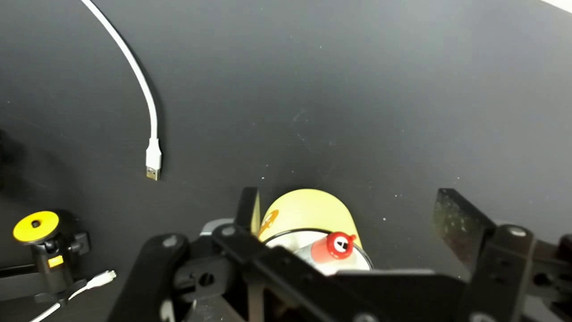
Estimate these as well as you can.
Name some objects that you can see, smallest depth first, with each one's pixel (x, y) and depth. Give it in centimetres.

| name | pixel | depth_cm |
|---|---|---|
| red capped tube | [336, 245] | 20.2 |
| white USB cable | [153, 154] | 29.6 |
| black yellow clamp | [56, 251] | 30.7 |
| white USB cable | [105, 277] | 34.9 |

